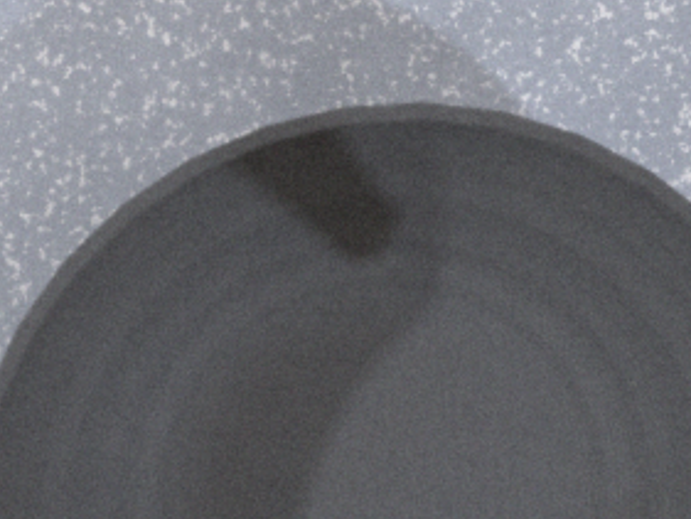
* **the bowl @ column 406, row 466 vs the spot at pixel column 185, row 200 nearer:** the spot at pixel column 185, row 200
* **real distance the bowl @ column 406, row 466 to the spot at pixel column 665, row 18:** 11.6 cm
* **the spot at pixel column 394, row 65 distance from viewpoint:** 17.5 cm
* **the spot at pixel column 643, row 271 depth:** 16.0 cm
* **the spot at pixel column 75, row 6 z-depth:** 16.7 cm
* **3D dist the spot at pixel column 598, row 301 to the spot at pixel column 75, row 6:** 13.1 cm
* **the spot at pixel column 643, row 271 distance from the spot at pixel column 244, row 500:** 9.9 cm
